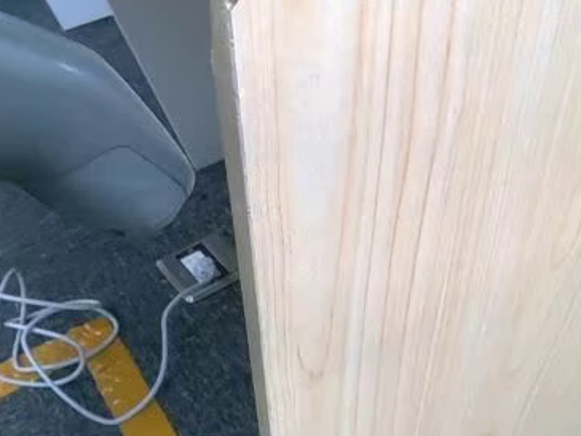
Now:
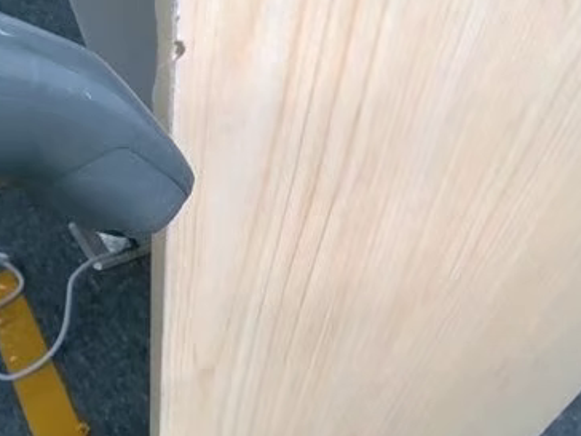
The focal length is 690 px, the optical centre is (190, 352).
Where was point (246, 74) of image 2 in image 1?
[314, 16]
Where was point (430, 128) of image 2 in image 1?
[534, 56]
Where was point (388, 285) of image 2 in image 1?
[508, 252]
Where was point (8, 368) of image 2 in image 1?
[113, 412]
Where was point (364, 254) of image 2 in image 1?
[476, 219]
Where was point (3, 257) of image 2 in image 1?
[96, 304]
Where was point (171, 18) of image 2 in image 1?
out of view
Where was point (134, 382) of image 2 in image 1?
[241, 411]
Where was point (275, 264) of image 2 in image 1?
[375, 241]
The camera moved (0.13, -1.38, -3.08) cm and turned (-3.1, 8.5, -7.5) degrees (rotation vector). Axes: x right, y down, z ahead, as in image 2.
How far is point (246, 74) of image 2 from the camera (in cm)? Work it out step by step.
Match in image 1: (314, 16)
Lens distortion: small
With the camera's turn undone = (314, 16) rotated by (3.1, -8.5, 7.5) degrees = (258, -11)
Disparity in y = -11 − 74 = -85 px
Pixels from centre = -11 − 352 = -363 px
Depth = (focal length × move down − pixels from centre × move ahead) / disparity = (690 × (-1.38) − (-363) × (-3.08)) / (-85) = (-952.2 − 1118.04) / (-85) = -2070.24 / (-85) = 24.4 cm
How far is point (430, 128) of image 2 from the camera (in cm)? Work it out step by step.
Match in image 1: (534, 56)
Lens distortion: small
With the camera's turn undone = (534, 56) rotated by (3.1, -8.5, 7.5) degrees = (456, 71)
Disparity in y = 71 − 128 = -57 px
Pixels from centre = 71 − 352 = -281 px
Depth = (focal length × move down − pixels from centre × move ahead) / disparity = (690 × (-1.38) − (-281) × (-3.08)) / (-57) = (-952.2 − 865.48) / (-57) = -1817.68 / (-57) = 31.9 cm
